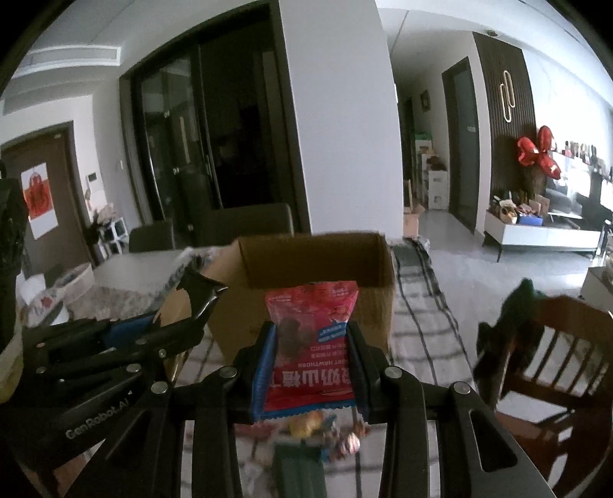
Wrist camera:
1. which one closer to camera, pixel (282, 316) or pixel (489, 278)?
pixel (282, 316)
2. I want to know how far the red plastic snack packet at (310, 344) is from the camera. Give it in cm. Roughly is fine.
11
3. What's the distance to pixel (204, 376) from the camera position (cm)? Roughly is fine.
31
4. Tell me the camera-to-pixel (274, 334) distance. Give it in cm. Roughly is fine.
11
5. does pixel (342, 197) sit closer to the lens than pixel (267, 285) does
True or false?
false
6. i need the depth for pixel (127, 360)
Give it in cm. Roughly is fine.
7
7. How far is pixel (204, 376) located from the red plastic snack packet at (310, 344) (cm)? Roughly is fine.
30
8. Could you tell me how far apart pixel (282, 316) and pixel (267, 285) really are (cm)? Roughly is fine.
29
